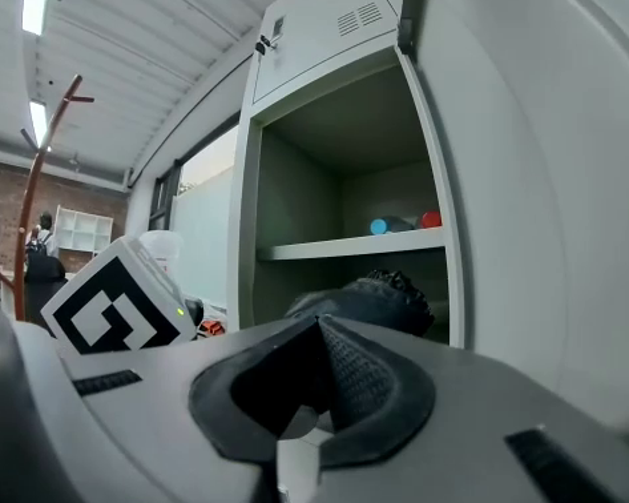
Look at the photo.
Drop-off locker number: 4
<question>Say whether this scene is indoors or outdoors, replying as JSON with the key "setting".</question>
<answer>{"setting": "indoors"}</answer>
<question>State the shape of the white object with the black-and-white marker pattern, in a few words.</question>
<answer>a cube</answer>
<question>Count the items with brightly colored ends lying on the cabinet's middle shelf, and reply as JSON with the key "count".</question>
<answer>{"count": 2}</answer>
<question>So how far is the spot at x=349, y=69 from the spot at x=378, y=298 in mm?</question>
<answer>270</answer>
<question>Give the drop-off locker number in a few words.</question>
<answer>locker 4</answer>
